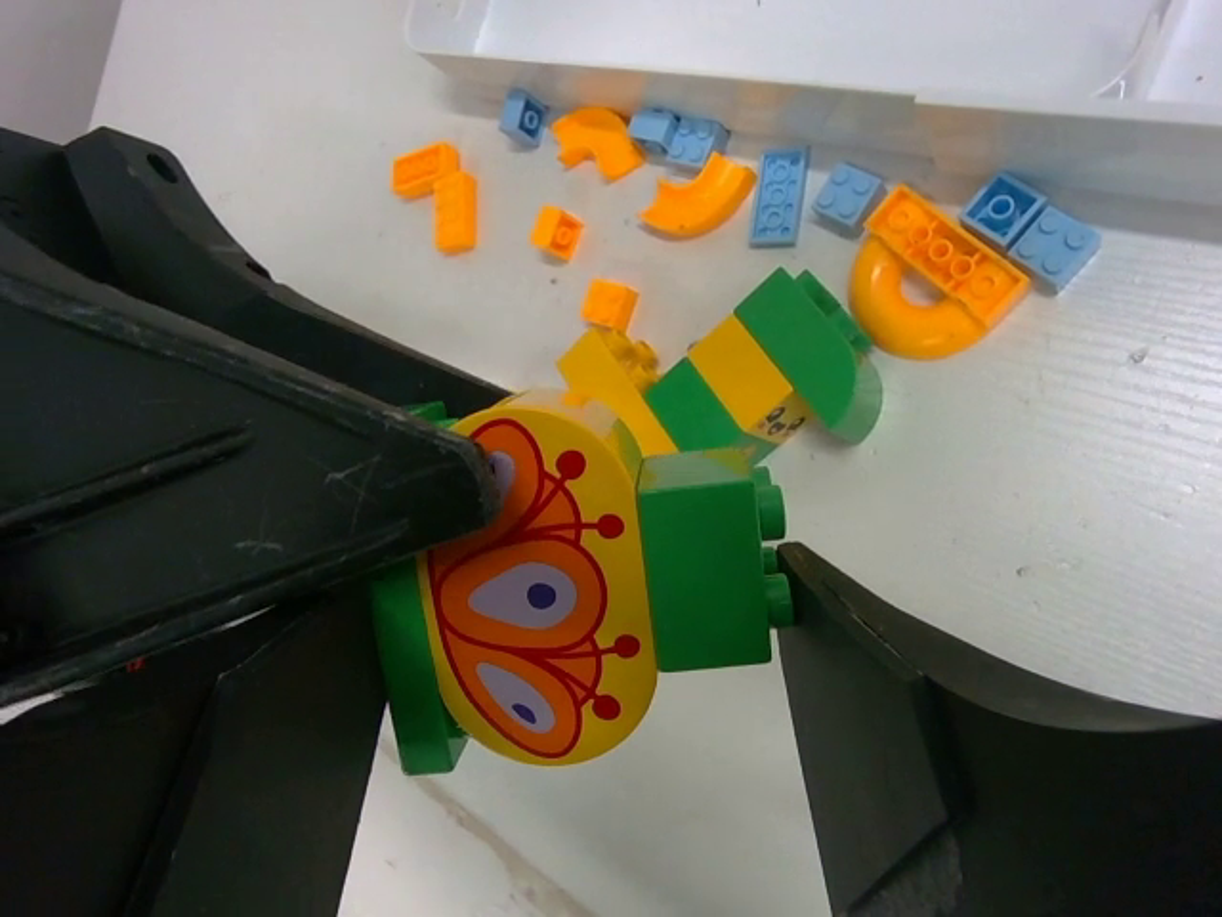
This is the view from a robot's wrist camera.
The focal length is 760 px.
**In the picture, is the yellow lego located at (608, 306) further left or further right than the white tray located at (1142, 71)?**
left

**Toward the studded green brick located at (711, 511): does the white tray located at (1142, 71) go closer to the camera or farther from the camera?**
closer

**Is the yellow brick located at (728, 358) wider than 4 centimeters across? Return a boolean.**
false

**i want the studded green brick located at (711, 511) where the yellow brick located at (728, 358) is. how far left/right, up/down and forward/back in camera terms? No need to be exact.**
2 centimeters right; 4 centimeters up; 10 centimeters forward

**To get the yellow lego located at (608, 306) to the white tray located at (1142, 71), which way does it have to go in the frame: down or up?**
up

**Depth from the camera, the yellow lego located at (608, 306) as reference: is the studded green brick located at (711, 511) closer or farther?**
closer

